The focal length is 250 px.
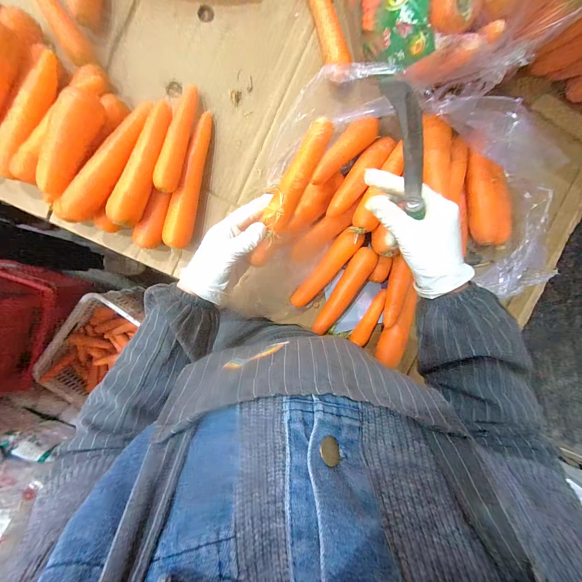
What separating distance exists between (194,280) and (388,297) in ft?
0.963

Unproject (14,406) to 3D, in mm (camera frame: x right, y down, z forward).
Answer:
(-955, 399, 876)

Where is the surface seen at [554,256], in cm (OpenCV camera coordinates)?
(46.4, -6.0, 44.6)

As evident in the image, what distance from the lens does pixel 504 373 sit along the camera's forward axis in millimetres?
264

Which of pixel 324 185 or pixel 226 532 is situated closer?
pixel 226 532

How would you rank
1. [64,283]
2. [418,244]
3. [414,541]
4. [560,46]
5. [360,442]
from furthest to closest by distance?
[64,283] → [560,46] → [418,244] → [360,442] → [414,541]

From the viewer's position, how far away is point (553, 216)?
449 mm

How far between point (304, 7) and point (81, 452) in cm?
63.0

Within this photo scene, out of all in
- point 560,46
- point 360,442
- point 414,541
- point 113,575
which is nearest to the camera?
point 113,575

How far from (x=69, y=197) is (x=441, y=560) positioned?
1.615 feet

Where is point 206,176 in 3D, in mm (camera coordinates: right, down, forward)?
(-134, -181, 403)

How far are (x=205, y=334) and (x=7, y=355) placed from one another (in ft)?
3.433

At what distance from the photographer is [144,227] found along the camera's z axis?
0.372m

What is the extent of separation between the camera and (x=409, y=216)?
0.856 ft

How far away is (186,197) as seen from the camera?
378mm

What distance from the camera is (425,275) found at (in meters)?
0.262

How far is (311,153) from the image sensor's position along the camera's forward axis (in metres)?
0.253

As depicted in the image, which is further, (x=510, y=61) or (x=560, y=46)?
(x=560, y=46)

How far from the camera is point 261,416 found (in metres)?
0.174

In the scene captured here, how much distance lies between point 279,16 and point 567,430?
89.1 centimetres

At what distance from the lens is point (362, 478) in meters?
0.155

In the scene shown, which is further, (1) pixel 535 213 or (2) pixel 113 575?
(1) pixel 535 213

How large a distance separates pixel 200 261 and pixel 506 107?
0.426m
